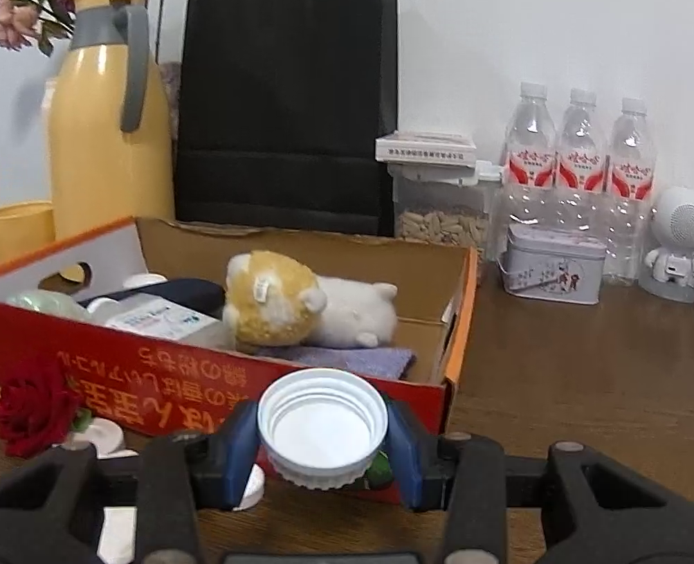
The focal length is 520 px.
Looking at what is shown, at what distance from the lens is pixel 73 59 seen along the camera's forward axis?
1.466ft

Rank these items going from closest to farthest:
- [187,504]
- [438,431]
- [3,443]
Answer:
1. [187,504]
2. [438,431]
3. [3,443]

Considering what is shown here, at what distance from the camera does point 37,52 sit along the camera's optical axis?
2.390 ft

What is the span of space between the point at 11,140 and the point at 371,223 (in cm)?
73.0

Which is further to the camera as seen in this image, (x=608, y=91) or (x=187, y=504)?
(x=608, y=91)

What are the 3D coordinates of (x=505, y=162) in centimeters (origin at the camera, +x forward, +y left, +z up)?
(56.6, -18.4, 13.8)

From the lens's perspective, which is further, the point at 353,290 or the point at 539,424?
the point at 353,290

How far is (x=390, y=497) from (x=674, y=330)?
38.3 centimetres

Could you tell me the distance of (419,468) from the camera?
0.323 feet

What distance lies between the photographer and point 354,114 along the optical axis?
0.53 metres

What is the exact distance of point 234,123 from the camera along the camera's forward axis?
0.57 metres

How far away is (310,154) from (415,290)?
21.7 cm

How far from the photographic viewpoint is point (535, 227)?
1.802 ft

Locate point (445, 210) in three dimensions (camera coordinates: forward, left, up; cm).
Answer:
(52.3, -10.3, 7.4)

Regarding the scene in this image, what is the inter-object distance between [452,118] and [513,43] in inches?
5.01

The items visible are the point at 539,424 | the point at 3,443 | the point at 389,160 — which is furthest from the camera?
the point at 389,160

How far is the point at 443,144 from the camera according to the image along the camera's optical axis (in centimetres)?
47.7

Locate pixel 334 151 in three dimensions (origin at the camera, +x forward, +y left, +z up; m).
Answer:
(0.545, 0.013, 0.141)

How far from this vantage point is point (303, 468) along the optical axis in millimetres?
130

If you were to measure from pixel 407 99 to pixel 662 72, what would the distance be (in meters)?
0.34

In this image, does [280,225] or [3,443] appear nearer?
[3,443]

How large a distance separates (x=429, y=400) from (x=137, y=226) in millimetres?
385

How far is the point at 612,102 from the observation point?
1.813 feet
